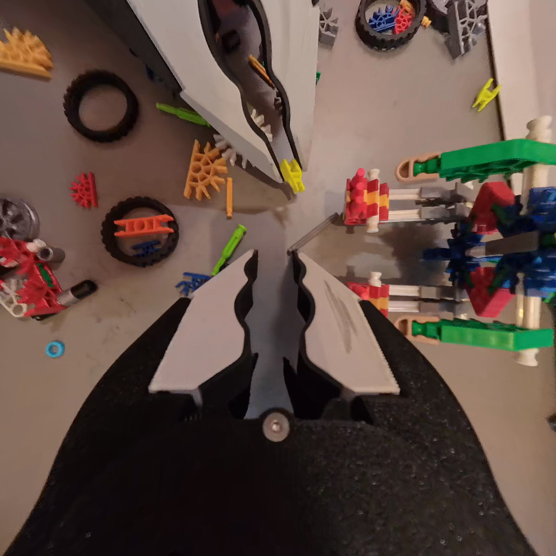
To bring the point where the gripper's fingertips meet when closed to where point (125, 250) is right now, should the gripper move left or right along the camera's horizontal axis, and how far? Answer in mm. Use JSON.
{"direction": "left", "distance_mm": 101}

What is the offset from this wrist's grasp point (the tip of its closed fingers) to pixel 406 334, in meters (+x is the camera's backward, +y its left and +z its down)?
(0.061, -0.050, 0.037)

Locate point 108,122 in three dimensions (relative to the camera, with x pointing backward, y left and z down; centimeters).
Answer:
(-15.7, 11.4, -10.4)

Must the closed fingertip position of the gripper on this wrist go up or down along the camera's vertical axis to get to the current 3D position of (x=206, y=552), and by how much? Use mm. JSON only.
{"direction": "down", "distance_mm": 58}

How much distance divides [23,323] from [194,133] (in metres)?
0.17

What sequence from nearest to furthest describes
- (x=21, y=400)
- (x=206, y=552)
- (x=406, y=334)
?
1. (x=206, y=552)
2. (x=406, y=334)
3. (x=21, y=400)

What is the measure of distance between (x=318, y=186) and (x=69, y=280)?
17.5 centimetres

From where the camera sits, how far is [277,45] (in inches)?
3.78

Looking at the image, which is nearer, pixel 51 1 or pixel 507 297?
pixel 507 297

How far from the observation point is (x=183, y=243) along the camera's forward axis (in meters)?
0.15

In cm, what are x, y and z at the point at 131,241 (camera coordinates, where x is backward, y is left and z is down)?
(-15.4, 9.7, -2.4)

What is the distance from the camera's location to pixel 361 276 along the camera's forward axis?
0.511ft

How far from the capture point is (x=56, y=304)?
0.14 metres

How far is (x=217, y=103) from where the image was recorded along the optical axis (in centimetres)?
10.7

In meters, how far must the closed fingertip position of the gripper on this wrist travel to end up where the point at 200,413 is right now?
0.10

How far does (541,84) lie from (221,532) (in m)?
0.29

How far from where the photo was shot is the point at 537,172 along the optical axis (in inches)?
3.20

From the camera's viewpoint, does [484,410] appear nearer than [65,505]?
No

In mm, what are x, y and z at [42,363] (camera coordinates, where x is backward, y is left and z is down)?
(-148, 149, 55)

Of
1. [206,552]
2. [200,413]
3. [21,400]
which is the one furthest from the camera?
[21,400]

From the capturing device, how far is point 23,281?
0.484 feet

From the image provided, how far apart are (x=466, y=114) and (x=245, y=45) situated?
0.16 metres

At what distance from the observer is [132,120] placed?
153 mm

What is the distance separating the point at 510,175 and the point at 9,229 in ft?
1.07

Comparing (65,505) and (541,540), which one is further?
(541,540)

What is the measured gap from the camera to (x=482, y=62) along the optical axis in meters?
0.16

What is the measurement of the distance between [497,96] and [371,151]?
98 millimetres
